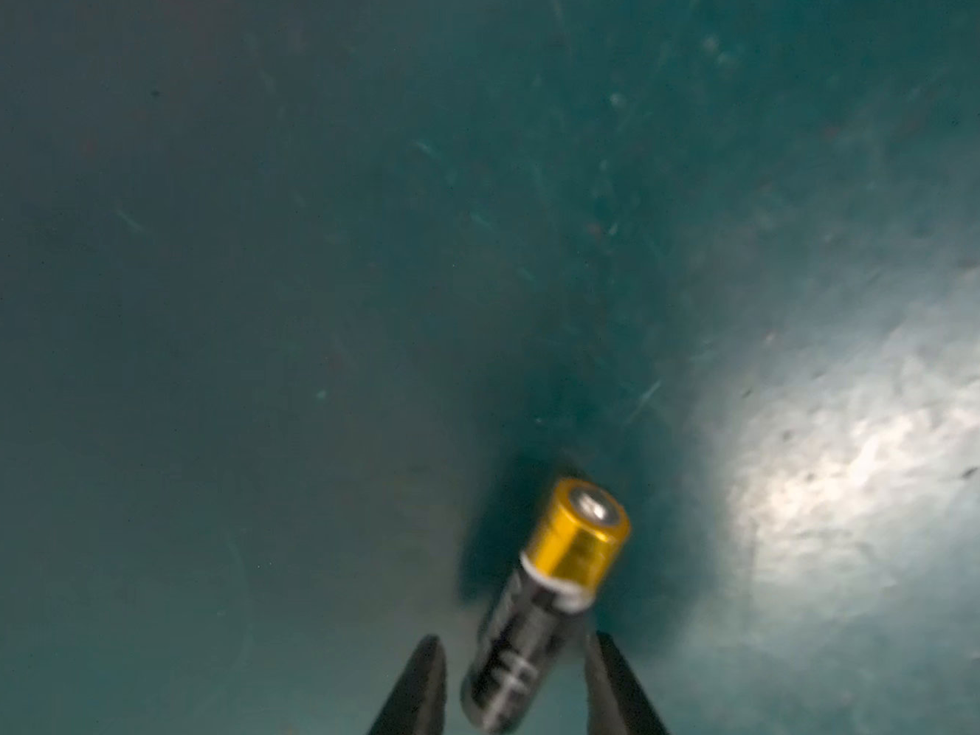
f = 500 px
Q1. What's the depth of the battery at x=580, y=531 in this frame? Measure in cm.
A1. Roughly 7.8cm

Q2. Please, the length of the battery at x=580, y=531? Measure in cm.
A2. Roughly 4.7cm

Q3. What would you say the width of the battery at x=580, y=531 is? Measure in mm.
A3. Roughly 14mm

